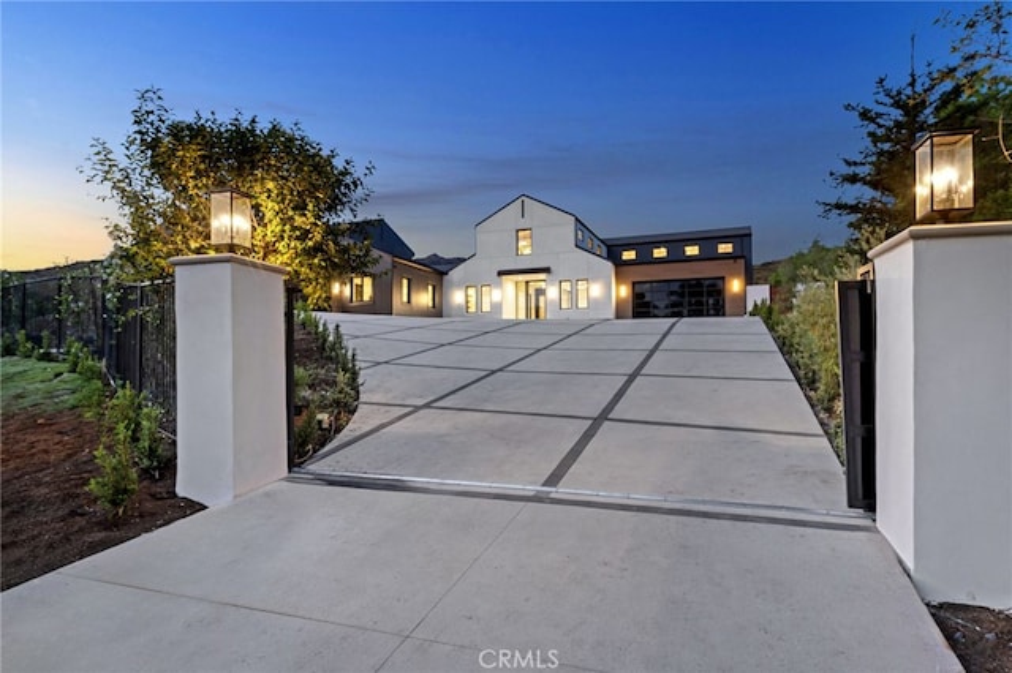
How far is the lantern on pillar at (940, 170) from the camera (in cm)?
200.2
